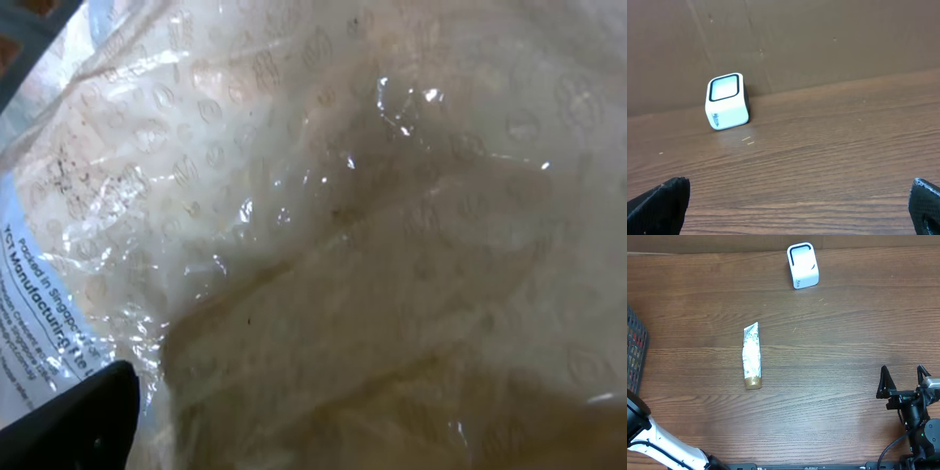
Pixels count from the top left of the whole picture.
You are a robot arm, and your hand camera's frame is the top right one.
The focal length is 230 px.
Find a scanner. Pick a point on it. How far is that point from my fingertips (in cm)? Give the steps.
Where the fingertips would meet: pixel (797, 191), depth: about 9.5 cm
Scanner: pixel (727, 101), depth: about 50.4 cm
Forward = object depth - fingertip depth = 50.4 - 9.5 = 40.9 cm
Right of the fingertips: about -15.4 cm
Down from the fingertips: about -4.6 cm
Distance = sqrt(forward^2 + right^2 + down^2) = sqrt(40.9^2 + (-15.4)^2 + (-4.6)^2) = 43.9 cm
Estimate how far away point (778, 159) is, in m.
0.388
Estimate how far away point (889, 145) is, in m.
0.360
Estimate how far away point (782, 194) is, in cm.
31.9
